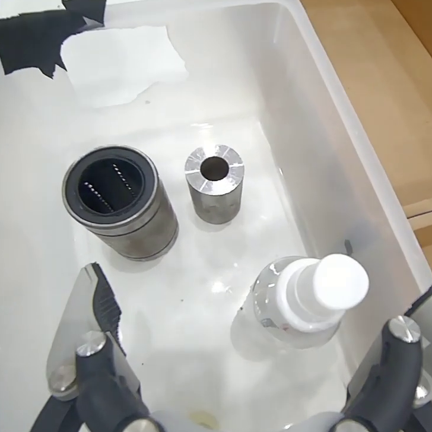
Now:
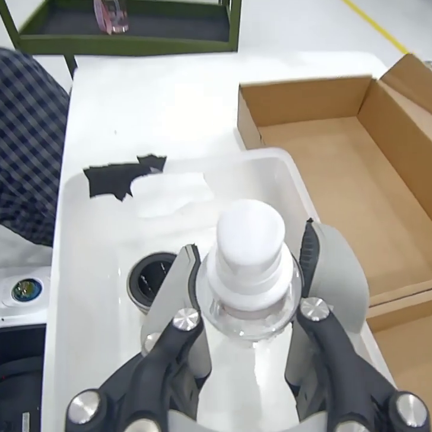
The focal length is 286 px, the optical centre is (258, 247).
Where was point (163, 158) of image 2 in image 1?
[101, 0]
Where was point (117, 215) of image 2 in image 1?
[56, 104]
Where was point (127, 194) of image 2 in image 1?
[58, 66]
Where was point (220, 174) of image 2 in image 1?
[193, 32]
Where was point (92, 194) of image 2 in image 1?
[7, 68]
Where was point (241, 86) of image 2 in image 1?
out of view
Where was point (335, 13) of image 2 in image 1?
out of view
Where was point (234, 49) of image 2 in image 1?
out of view
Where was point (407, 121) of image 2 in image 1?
out of view
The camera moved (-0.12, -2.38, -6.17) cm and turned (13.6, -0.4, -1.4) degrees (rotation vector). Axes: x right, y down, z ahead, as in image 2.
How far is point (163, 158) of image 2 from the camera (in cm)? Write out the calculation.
Same point in image 1: (101, 0)
Lens distortion: too large to triangulate
Depth by eye ≈ 23.6 cm
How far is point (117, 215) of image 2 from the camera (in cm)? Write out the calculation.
Same point in image 1: (56, 104)
Lens distortion: too large to triangulate
Depth by eye ≈ 26.5 cm
